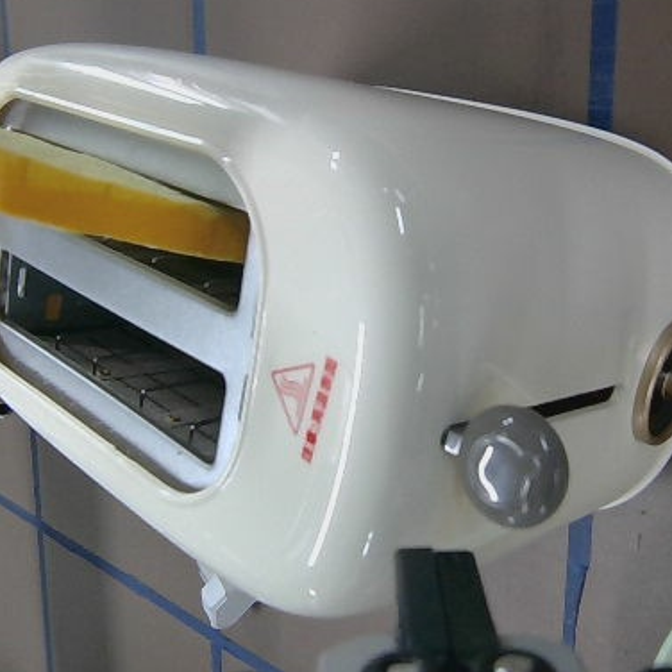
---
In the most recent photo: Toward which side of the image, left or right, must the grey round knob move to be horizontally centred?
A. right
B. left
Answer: B. left
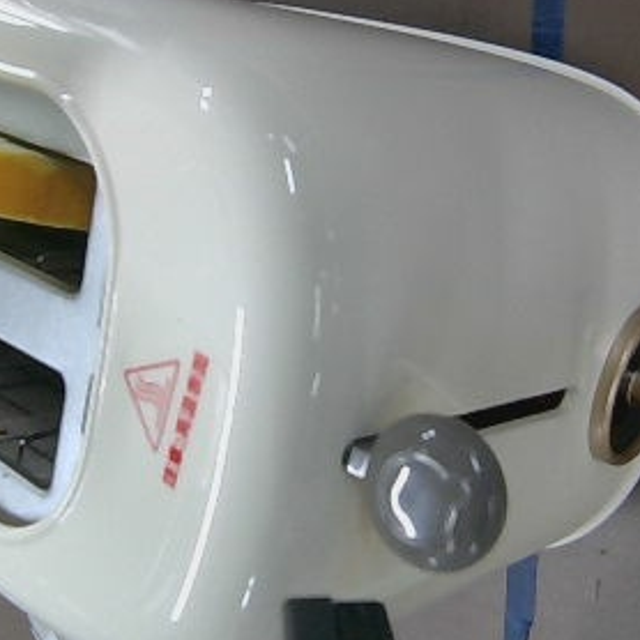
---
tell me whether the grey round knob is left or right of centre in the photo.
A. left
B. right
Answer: B. right
